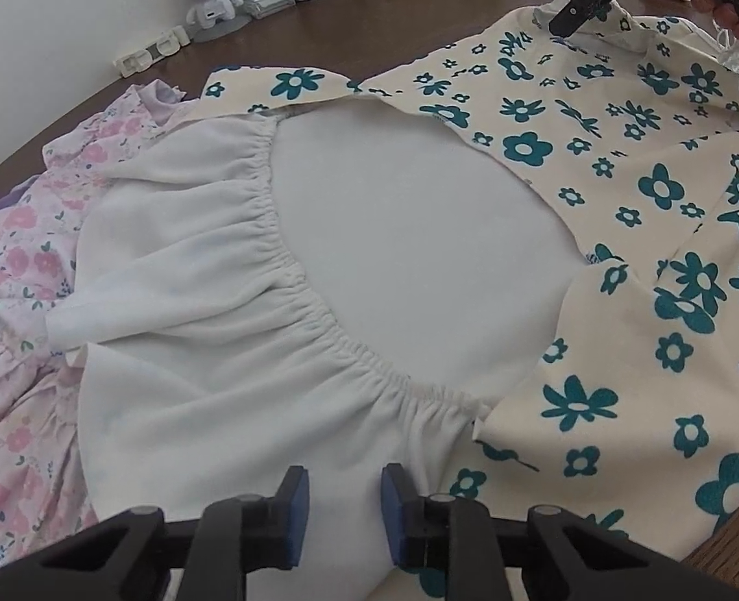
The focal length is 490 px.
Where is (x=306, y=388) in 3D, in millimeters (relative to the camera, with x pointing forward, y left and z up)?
(181, 24, -33)

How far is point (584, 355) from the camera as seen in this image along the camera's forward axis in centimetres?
15.8

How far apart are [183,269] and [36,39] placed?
540 millimetres

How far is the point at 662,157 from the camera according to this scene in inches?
9.29

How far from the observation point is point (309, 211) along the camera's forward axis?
0.821 feet

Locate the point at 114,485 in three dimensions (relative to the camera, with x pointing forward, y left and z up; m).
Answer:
(0.152, 0.094, -0.066)

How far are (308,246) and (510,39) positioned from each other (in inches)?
10.37

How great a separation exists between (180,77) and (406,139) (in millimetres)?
346

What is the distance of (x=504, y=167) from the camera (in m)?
0.26

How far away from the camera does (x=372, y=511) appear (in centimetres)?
15.1

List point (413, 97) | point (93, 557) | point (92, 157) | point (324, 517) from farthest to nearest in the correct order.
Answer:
1. point (92, 157)
2. point (413, 97)
3. point (324, 517)
4. point (93, 557)

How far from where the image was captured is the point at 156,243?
244mm

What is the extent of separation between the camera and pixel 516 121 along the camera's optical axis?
0.911 feet

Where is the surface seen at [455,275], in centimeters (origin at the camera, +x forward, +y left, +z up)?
(21.5, -3.8, 1.2)

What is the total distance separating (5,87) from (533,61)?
630mm

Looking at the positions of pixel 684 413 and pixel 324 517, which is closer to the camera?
pixel 684 413

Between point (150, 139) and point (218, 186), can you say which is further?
point (150, 139)

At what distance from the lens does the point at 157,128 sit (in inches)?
13.80

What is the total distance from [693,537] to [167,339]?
21.0 cm

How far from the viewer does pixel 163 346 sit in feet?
0.61

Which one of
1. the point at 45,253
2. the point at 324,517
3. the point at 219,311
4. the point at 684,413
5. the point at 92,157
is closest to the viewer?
the point at 684,413

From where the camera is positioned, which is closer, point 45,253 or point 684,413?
point 684,413

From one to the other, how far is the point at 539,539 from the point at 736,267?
19.2 cm
